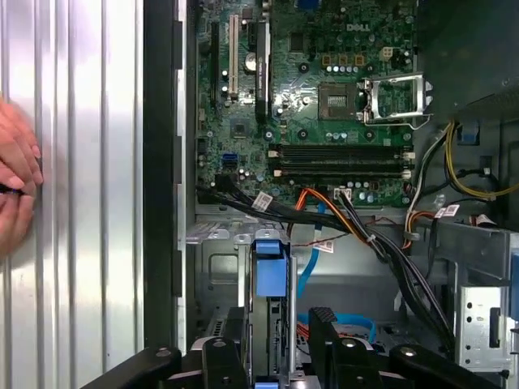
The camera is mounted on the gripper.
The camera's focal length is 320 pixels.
Tell me if the blue bracket @ 271,255 is wider than 1 cm.
yes
distance the motherboard @ 294,119 and the blue bracket @ 271,255
Report lengths in centimetres. A rough figure will do.
about 19 cm
Tell me how long the blue bracket @ 271,255 is, end to end. Report lengths in centimetres. A rough figure will do.
about 4 cm
Which sits closer to the camera, the motherboard @ 294,119 or the blue bracket @ 271,255, in this frame?
the blue bracket
